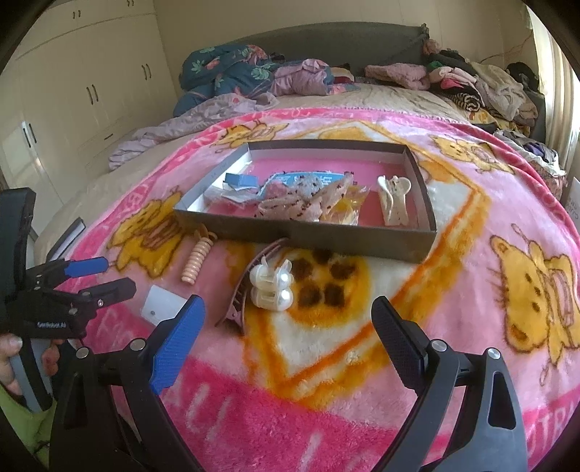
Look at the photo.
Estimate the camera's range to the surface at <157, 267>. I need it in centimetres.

25.0

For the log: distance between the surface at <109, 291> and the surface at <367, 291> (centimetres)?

21.8

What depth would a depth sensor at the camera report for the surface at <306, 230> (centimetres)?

20.9

